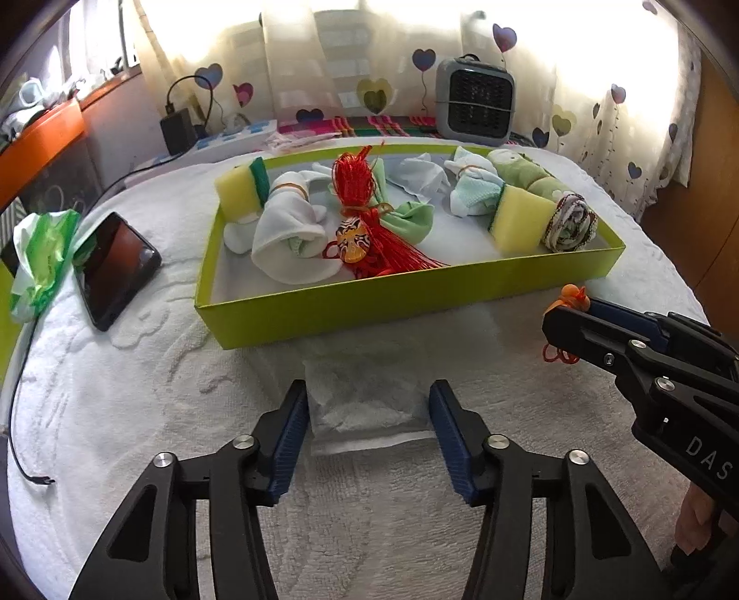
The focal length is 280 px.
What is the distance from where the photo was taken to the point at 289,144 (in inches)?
10.84

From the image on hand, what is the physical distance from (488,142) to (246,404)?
0.43 m

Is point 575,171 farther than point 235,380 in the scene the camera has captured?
Yes

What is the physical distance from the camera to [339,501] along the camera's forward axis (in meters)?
0.10

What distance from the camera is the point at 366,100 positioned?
394mm

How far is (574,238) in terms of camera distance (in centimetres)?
16.8

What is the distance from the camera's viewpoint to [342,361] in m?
0.13

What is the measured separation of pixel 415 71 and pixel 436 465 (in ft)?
1.74

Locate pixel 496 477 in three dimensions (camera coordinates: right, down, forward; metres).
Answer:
(0.035, 0.045, 0.064)

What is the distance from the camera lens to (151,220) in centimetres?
20.6

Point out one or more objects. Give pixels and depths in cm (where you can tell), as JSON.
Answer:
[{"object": "black phone", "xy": [115, 263]}, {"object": "green-white plastic wrap", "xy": [42, 258]}, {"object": "small orange ornament", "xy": [570, 296], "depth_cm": 11.1}, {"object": "yellow-green tray", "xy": [370, 304], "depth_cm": 12.5}, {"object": "red tassel charm", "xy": [365, 231], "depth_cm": 14.7}, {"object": "white folded cloth packet", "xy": [365, 411], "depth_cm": 11.5}]

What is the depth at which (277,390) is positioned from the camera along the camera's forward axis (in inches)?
4.87

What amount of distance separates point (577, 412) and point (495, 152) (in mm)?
217

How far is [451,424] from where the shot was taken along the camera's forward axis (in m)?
0.09

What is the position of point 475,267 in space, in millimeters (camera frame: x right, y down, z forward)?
(49, -21, 121)

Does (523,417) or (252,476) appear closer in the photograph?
(252,476)

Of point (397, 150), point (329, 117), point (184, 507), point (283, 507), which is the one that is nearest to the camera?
point (184, 507)

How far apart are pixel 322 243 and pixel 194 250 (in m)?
0.11
